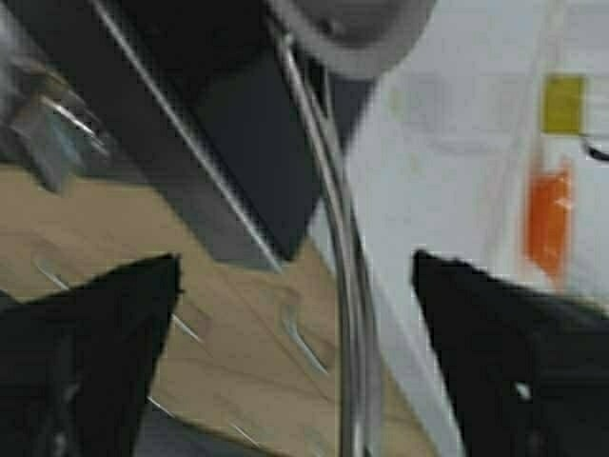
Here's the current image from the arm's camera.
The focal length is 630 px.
Comparing the spot at x=470, y=255 with the spot at x=197, y=226, the nearer to the camera is the spot at x=197, y=226.
The vector from the spot at x=221, y=208 to the spot at x=546, y=194 has a length of 58.2 centimeters.
The spot at x=221, y=208 appears at a camera distance of 29.1 centimeters.
Of the spot at x=546, y=194 and the spot at x=418, y=22, the camera is farther from the spot at x=546, y=194.
By my estimate, the spot at x=172, y=135 is 26.6 centimeters from the camera.
The camera sees the spot at x=225, y=186 at a depth of 27.8 centimeters.
The direct distance between the spot at x=418, y=22 and the spot at x=470, y=255 works out to 34.2 centimeters.
The distance separating the spot at x=197, y=226 and the spot at x=172, y=135 is roughly 6.2 centimeters.
